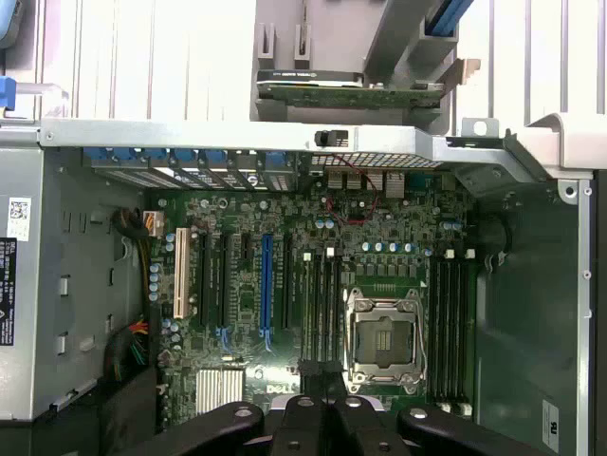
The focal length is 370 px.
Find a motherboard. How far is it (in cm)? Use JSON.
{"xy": [346, 271], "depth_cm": 36.9}
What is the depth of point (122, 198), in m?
0.325
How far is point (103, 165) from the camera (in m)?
0.262
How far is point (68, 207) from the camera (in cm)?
25.0
